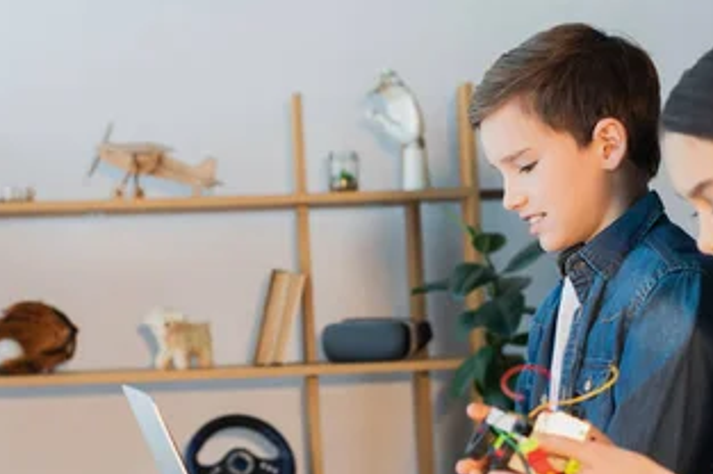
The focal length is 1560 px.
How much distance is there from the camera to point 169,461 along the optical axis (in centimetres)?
174

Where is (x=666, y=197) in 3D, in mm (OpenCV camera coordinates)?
(878, -112, 4448)

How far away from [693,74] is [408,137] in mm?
2725

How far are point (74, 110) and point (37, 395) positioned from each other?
0.80 m

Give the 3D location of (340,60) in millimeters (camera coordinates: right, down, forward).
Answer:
(-45, -496, 4413)

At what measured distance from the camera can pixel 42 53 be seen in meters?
4.32

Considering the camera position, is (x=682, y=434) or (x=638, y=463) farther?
(x=682, y=434)

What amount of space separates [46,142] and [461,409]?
1.38m

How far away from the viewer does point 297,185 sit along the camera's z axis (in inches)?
164

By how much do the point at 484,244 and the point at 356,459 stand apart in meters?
0.78

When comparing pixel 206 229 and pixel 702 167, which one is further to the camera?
pixel 206 229

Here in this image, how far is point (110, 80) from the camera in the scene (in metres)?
4.34

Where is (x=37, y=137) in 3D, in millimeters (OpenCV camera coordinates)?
(-880, -273, 4305)

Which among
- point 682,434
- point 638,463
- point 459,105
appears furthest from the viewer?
point 459,105

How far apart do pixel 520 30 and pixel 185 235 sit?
1.12 meters

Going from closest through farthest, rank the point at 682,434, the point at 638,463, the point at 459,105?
1. the point at 638,463
2. the point at 682,434
3. the point at 459,105

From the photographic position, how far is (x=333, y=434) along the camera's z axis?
441 cm

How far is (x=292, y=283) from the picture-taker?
4219 mm

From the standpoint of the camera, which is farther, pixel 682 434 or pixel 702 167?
pixel 682 434

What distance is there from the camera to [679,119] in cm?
150

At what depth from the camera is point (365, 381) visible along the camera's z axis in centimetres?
442

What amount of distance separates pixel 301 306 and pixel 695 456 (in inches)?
102

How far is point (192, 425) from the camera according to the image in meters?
4.33
